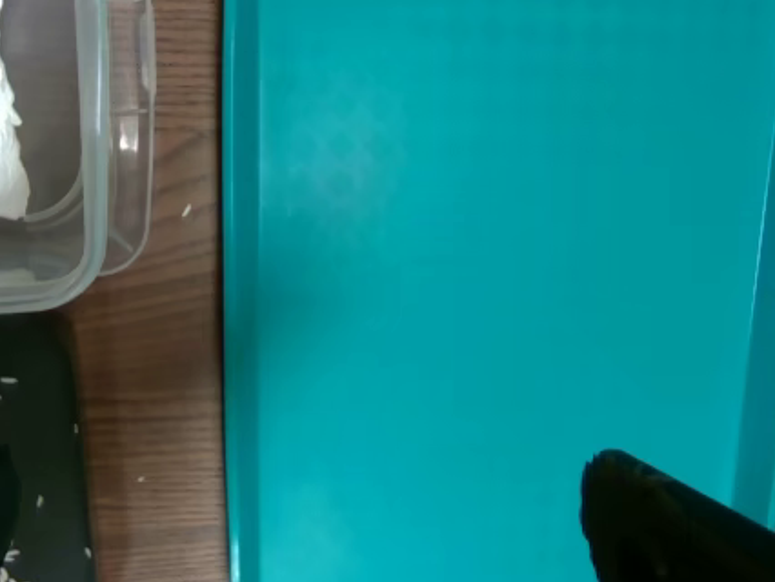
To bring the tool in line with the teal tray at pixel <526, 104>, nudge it right.
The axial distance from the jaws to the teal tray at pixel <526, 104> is 21.9 centimeters.
